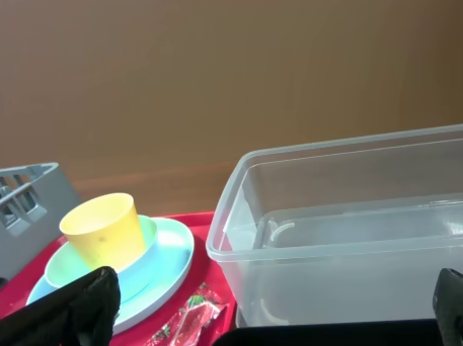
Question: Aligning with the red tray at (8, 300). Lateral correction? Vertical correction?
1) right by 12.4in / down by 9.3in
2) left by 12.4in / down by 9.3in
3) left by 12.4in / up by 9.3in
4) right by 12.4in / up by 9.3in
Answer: 2

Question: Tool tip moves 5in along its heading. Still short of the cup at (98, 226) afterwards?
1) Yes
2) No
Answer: 1

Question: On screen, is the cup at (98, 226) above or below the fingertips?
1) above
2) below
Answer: 1

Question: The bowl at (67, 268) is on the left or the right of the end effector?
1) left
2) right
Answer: 1

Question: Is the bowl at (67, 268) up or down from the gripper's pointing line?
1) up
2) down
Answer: 2

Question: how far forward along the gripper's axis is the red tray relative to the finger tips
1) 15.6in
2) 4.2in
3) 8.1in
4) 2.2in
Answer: 3

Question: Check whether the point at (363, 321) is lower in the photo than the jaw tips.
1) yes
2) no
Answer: 1

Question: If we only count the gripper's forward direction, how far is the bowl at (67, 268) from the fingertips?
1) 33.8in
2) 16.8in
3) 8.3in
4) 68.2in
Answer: 3

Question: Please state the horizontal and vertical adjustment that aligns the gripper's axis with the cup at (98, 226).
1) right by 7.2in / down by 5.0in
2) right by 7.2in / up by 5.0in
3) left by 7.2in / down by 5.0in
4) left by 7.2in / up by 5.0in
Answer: 3

